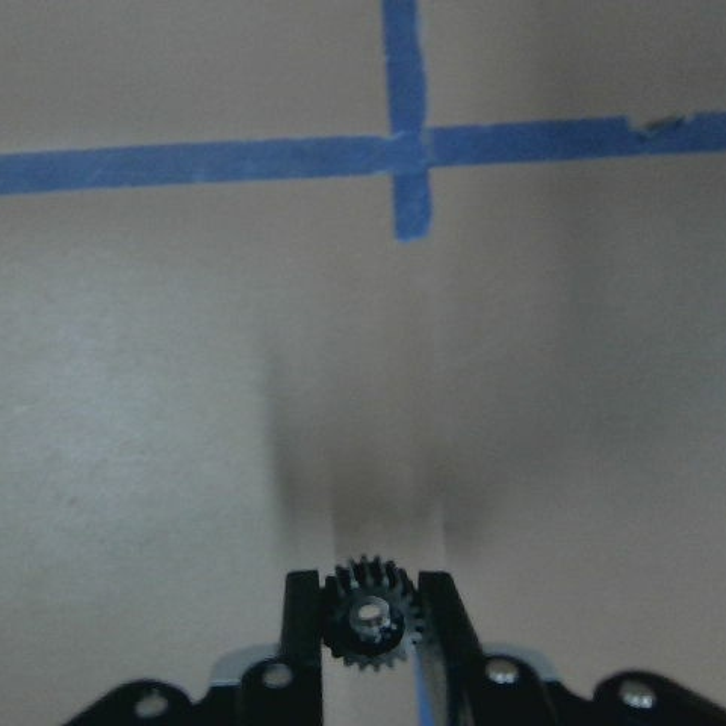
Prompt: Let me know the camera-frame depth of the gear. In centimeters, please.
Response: 14.6 cm.

